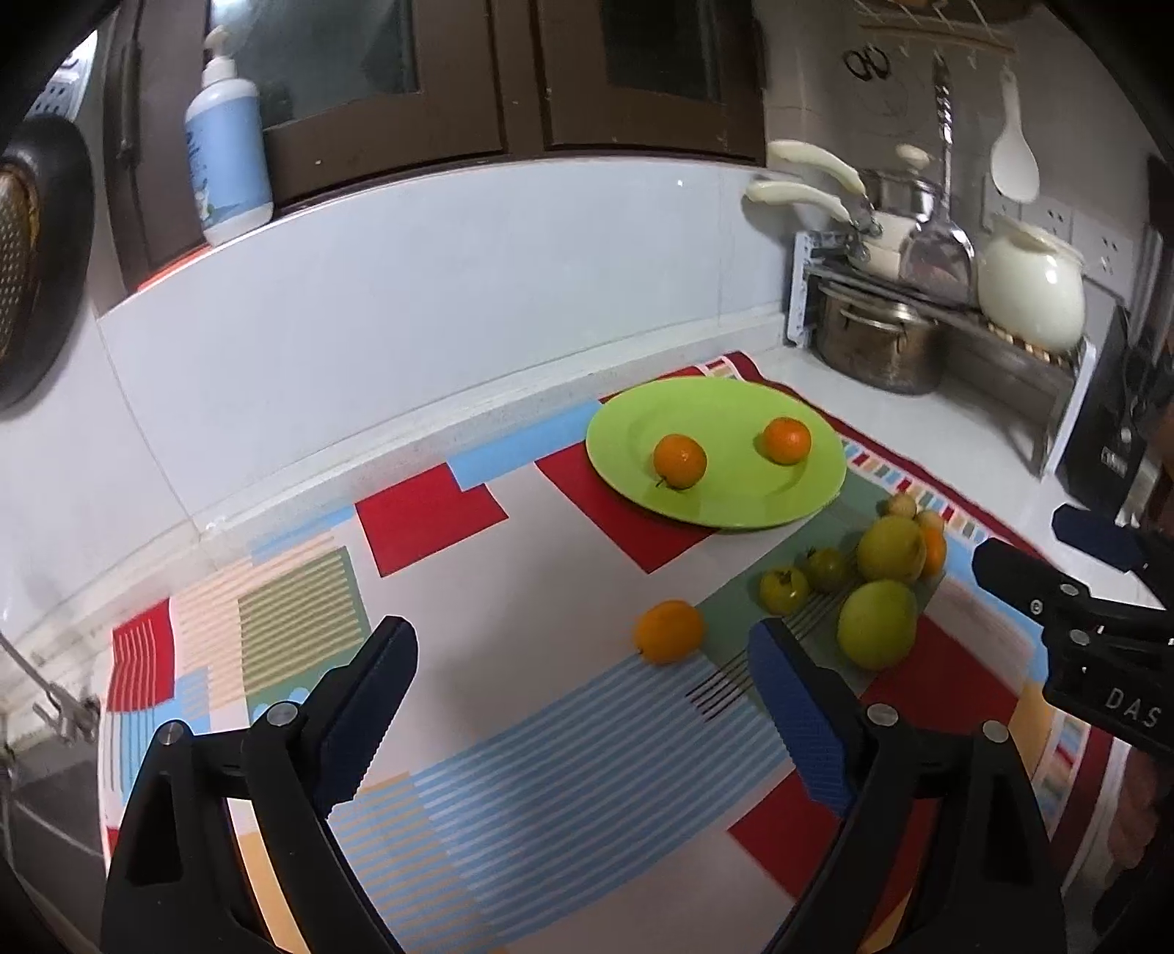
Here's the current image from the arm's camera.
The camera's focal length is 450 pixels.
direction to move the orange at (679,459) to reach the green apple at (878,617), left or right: right
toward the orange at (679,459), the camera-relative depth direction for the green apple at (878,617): farther
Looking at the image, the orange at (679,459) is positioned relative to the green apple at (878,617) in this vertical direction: up.
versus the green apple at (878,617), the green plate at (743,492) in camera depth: farther
